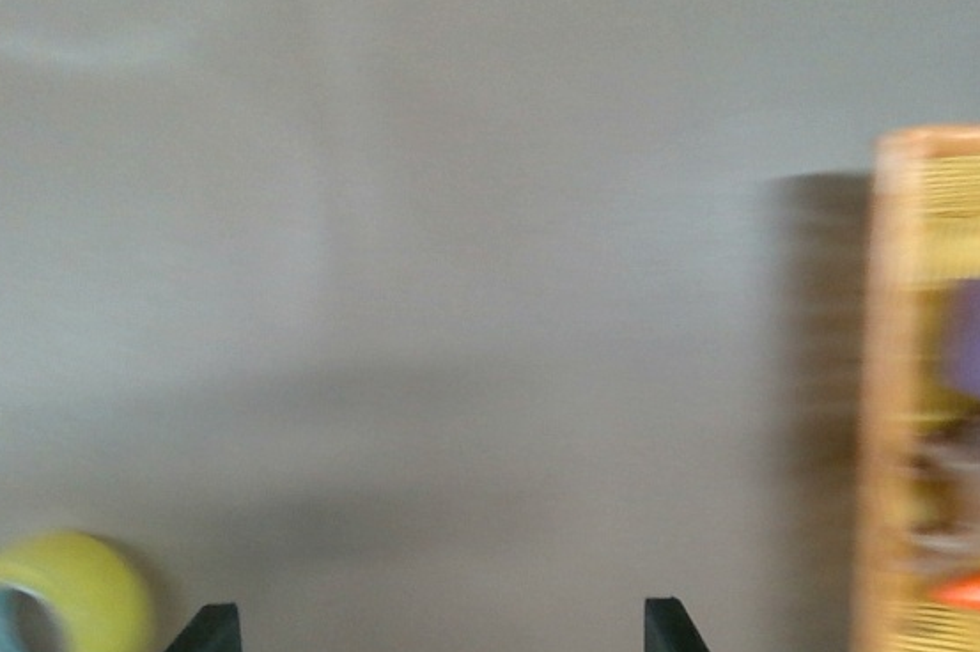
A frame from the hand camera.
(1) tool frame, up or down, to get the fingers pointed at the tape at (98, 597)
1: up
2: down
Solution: 2: down
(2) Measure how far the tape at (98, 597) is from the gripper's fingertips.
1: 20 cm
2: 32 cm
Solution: 2: 32 cm
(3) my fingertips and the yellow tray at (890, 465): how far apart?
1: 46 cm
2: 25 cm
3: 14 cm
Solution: 2: 25 cm
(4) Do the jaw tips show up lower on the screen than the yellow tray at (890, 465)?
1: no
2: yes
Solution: 2: yes
